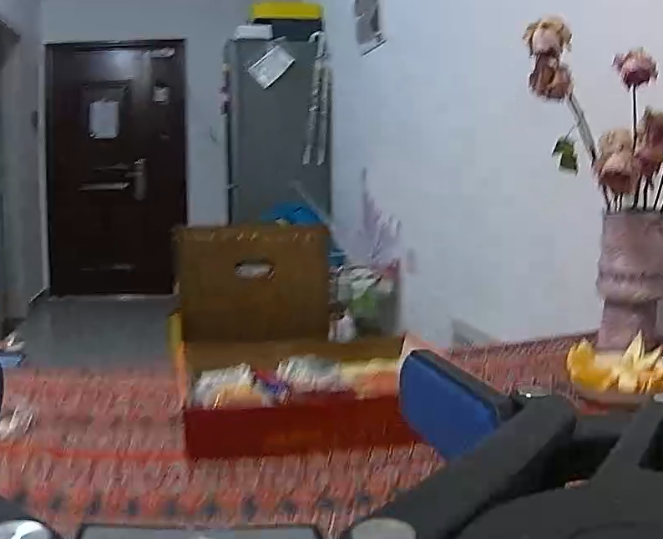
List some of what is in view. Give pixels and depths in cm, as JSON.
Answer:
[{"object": "shallow red box", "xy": [292, 428], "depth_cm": 65.0}, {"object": "brown box", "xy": [255, 282], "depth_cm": 156.4}, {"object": "fruit plate", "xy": [622, 369], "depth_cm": 78.9}]

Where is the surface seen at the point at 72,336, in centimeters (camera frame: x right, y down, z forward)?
(-163.8, 45.4, 374.2)

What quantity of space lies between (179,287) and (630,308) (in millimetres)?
1038

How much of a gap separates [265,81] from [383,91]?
100.5cm

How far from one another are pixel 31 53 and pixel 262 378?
4474mm

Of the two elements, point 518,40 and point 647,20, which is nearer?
point 647,20

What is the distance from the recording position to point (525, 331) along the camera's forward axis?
1585 mm

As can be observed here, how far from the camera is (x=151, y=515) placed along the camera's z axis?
0.522 metres

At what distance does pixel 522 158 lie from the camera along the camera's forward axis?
5.082 feet

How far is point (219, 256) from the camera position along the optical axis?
1551 millimetres

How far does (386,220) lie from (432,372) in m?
2.524

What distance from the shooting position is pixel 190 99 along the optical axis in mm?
4887

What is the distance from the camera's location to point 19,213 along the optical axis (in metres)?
4.076

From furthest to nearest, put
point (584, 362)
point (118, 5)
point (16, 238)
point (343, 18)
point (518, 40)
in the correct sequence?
point (118, 5), point (16, 238), point (343, 18), point (518, 40), point (584, 362)

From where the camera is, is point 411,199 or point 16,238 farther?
point 16,238

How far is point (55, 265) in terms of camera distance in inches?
189.35

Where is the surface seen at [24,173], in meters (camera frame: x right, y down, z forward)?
(-2.258, -0.693, 4.186)

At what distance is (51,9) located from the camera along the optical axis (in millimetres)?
4451
